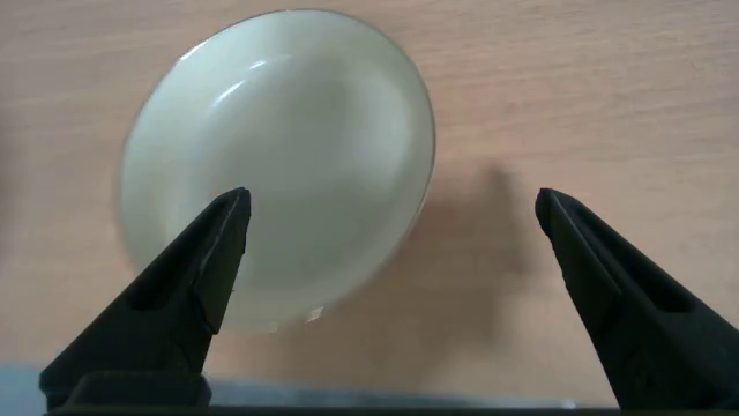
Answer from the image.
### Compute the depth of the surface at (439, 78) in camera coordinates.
21.3 centimetres.

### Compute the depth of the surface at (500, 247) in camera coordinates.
17.0 centimetres.

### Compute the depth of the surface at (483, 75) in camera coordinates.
20.7 centimetres.

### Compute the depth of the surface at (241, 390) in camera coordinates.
17.2 centimetres.

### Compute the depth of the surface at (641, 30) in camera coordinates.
19.6 centimetres.

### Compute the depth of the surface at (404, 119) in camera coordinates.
18.9 centimetres.

